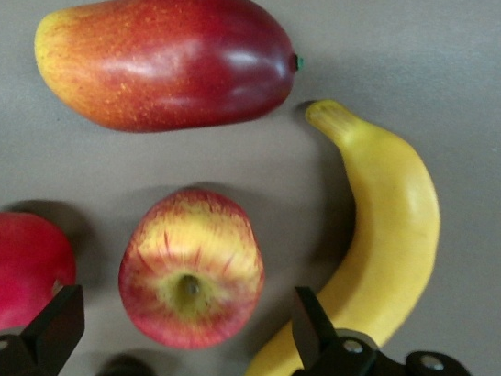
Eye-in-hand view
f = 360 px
<question>Is the apple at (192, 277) too wide for a parallel gripper with a 4 centimetres stroke? Reply YES or NO.</question>
<answer>YES</answer>
<question>Does the banana need moving right or left to be centred horizontally in the frame?</question>
<answer>left</answer>
<question>The apple is fixed in place; which horizontal direction should the banana be shifted to reach it?</question>
<answer>left</answer>
